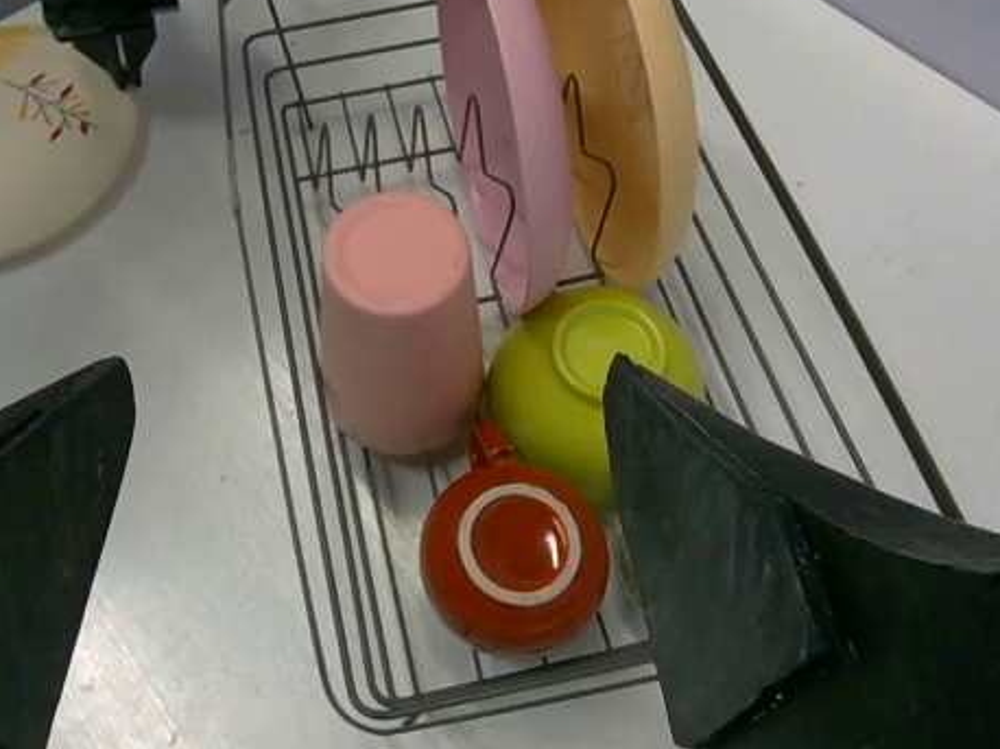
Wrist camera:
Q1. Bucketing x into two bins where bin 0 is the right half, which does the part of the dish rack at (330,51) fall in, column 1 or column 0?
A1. column 1

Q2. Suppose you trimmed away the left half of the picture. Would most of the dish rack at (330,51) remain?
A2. no

